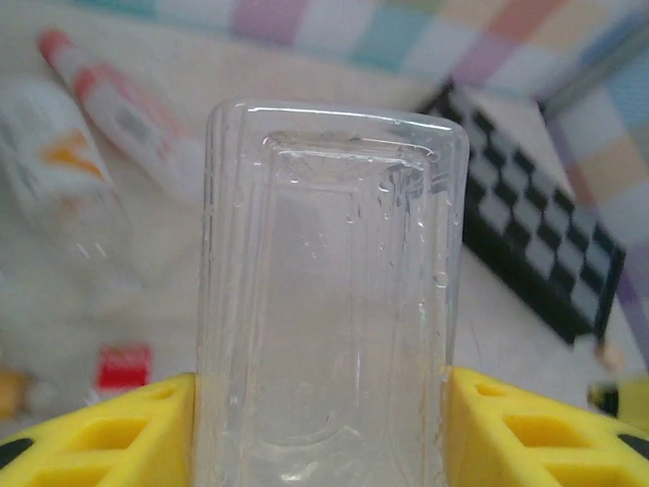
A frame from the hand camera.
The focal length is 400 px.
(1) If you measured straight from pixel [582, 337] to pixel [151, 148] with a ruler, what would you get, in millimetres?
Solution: About 531mm.
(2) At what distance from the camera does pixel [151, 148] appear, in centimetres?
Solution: About 33.7cm.
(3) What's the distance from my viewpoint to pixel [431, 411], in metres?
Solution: About 0.082m.
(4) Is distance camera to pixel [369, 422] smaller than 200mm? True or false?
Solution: True.
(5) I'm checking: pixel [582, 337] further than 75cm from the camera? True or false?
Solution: False.
